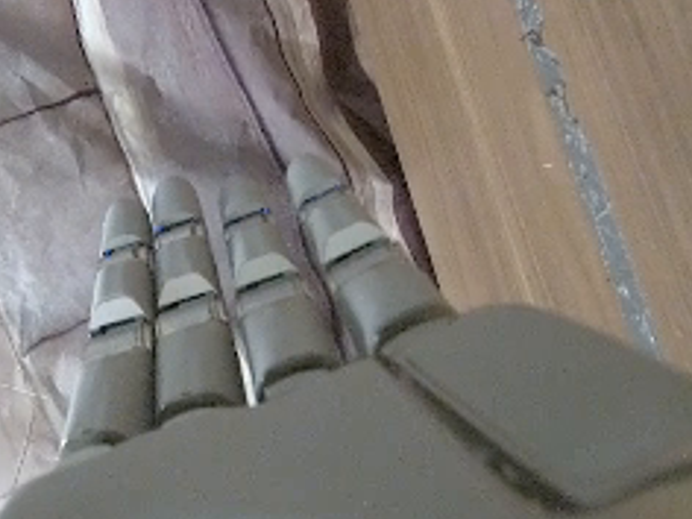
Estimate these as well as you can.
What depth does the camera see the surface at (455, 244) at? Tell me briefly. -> The surface at (455, 244) sits about 19.6 inches away.
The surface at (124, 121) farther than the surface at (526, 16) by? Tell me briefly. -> Something like 8.1 inches.
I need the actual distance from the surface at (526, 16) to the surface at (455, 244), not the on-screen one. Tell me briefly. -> Somewhere around 7.7 inches.
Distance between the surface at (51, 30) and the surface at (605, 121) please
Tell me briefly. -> Looks like 18.0 inches.
